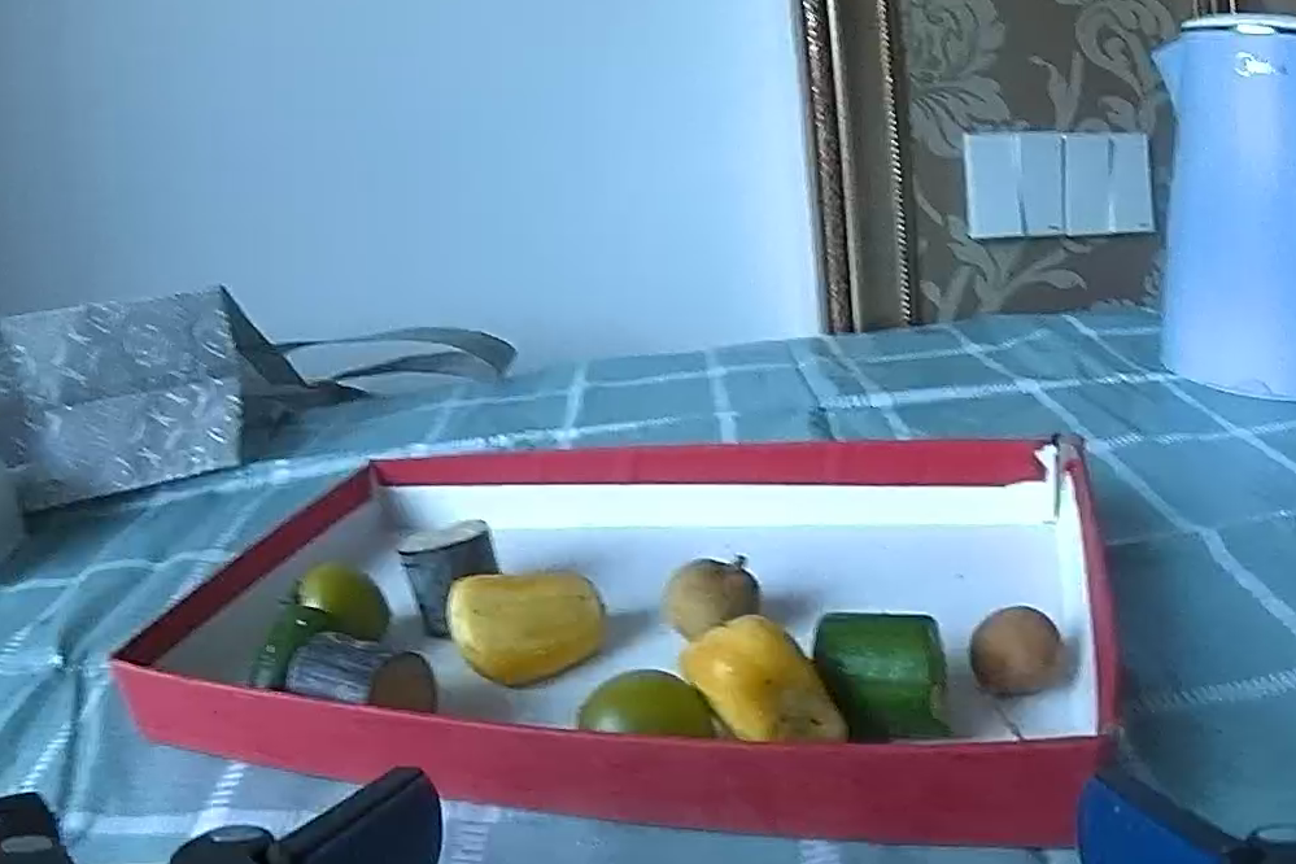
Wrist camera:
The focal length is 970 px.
**Does the brown round fruit seen at (1012, 648) measure wider than 0.06 metres across?**
No.

**Tell me which of the brown round fruit seen at (1012, 648) and the red box seen at (1004, 789) is more distant from the lens. Reply in plain English.**
The farther one is the brown round fruit.

**How far from the red box seen at (1004, 789) is the blue kettle seen at (1279, 286)? [m] Reply in plain English.**
About 0.434 metres, straight-line.

